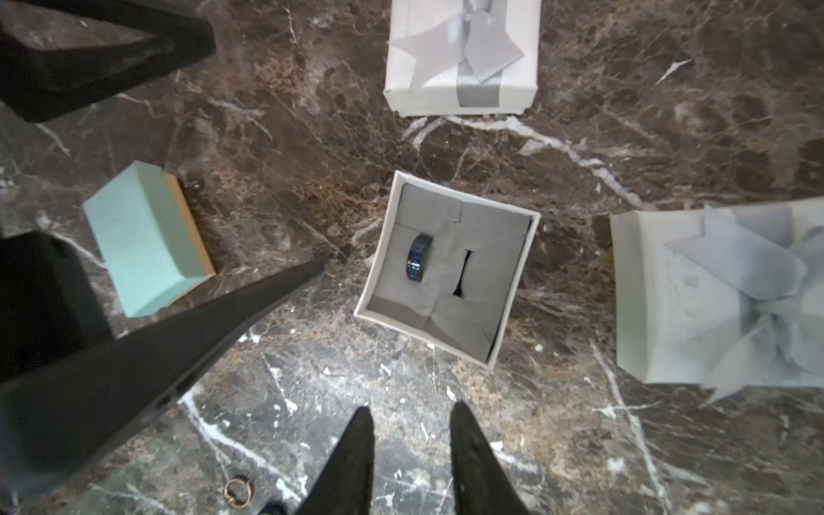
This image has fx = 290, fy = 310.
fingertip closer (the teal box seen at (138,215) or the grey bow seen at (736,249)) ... the grey bow
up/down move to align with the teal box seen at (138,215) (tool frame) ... 29 mm up
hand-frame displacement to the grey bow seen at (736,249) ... 136 mm right, 36 mm up, 48 mm forward
